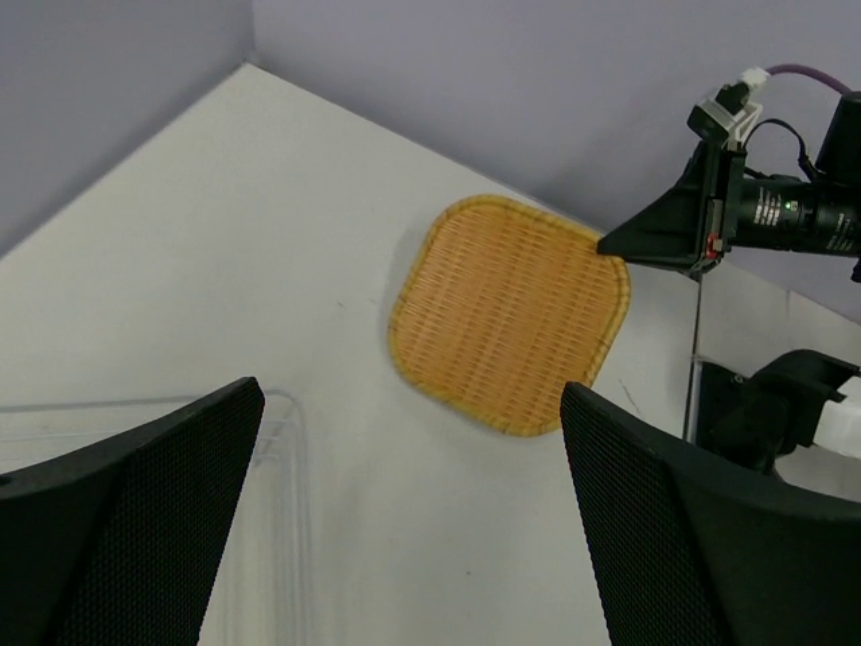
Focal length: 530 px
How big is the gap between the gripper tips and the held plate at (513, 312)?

about 35cm

